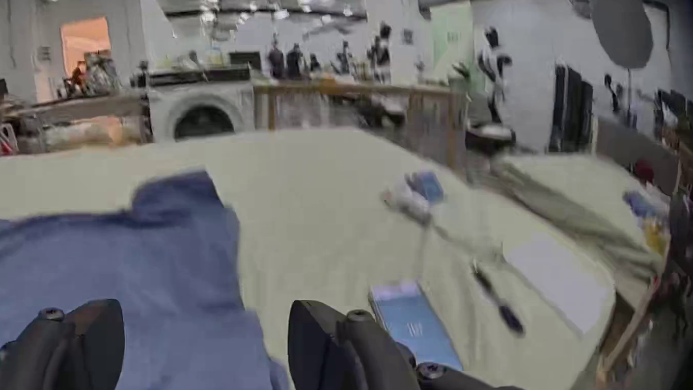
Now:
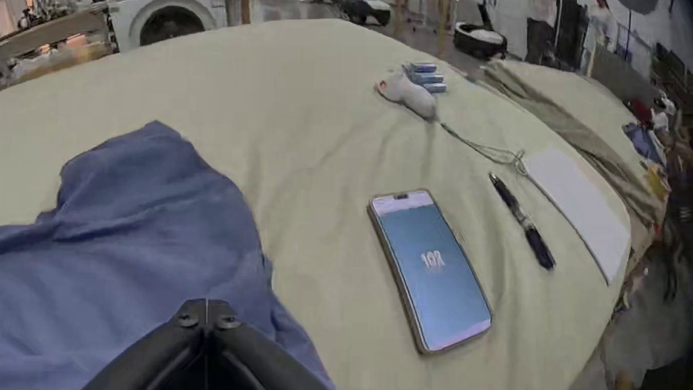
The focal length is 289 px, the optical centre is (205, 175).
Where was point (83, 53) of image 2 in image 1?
[116, 133]
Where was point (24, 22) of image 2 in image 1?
[63, 91]
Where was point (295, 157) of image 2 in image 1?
[311, 252]
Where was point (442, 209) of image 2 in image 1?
[427, 295]
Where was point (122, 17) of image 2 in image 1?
[160, 109]
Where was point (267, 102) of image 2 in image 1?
[290, 206]
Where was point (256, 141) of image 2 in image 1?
[280, 238]
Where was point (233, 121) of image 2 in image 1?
[261, 220]
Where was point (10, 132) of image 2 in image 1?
[57, 197]
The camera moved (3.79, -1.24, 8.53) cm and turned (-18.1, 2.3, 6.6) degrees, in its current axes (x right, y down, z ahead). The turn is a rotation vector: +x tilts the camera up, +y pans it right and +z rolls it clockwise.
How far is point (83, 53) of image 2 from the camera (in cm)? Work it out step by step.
Same point in image 1: (116, 133)
Lens distortion: too large to triangulate
Depth ~ 177.6 cm
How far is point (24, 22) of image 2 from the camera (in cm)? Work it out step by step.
Same point in image 1: (63, 91)
Lens distortion: too large to triangulate
Depth ~ 280.1 cm
